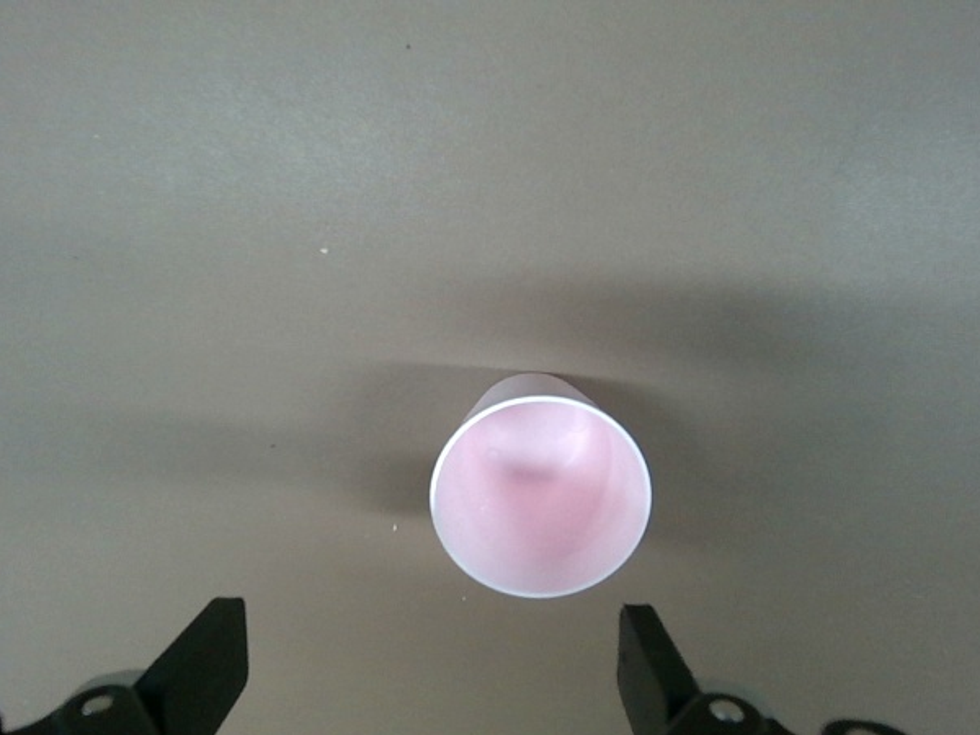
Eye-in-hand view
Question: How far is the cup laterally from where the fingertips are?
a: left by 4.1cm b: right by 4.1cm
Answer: b

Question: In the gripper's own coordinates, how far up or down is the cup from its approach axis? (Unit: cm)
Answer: Up by 0.5cm

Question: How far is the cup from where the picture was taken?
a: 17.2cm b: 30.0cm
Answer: b

